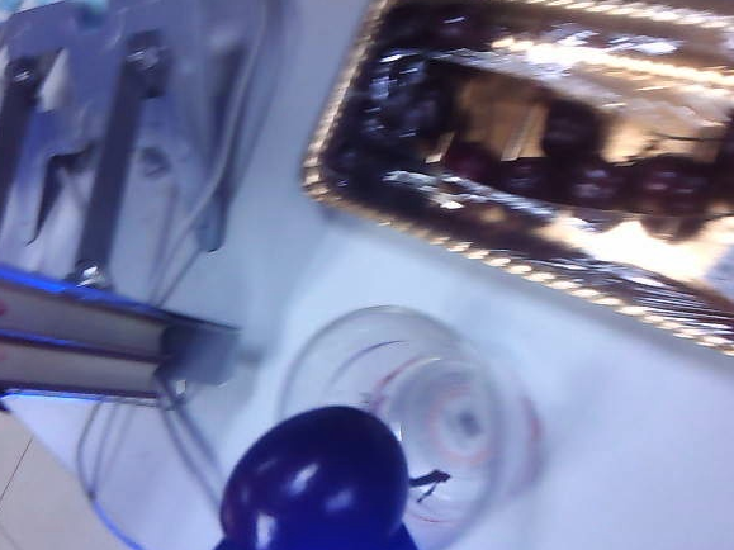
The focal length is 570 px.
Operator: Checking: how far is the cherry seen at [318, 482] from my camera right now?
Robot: ~0.082 m
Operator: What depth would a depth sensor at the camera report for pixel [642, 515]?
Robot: ~0.223 m
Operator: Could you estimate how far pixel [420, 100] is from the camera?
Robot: ~0.282 m
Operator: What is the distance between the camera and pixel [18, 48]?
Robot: ~0.414 m
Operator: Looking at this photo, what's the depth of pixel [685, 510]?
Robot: ~0.217 m
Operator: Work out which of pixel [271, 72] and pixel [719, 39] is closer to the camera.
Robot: pixel [719, 39]
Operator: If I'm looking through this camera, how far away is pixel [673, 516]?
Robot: ~0.218 m
